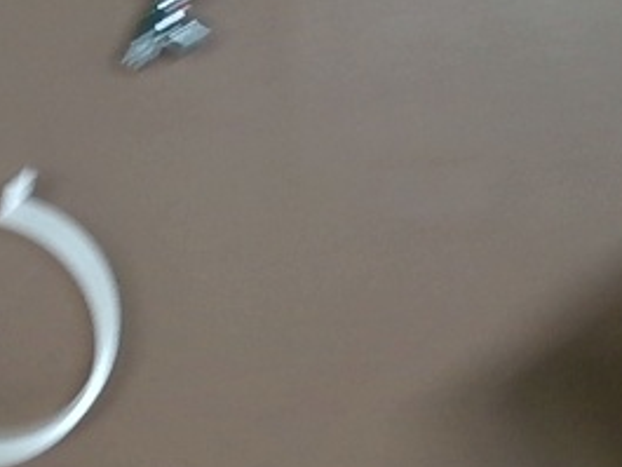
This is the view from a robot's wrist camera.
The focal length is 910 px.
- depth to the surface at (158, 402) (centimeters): 57.9
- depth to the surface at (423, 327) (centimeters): 61.2
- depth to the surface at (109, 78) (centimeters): 55.3
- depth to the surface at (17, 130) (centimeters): 54.4
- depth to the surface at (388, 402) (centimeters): 61.2
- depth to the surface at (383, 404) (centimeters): 61.2
